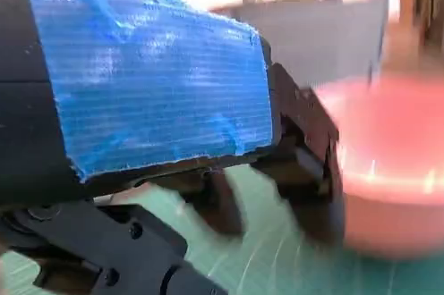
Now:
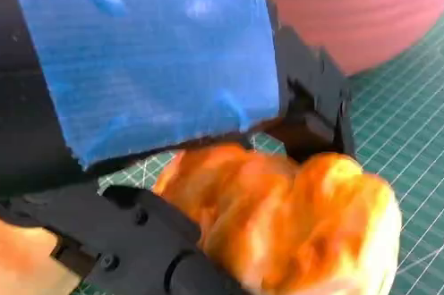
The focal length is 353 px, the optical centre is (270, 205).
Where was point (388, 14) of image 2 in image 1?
out of view
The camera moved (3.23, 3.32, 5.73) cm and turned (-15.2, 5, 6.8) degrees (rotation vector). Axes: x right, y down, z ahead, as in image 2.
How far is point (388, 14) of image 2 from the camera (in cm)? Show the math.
In image 1: out of view, so can't triangulate
Depth by eye ≈ 17.6 cm
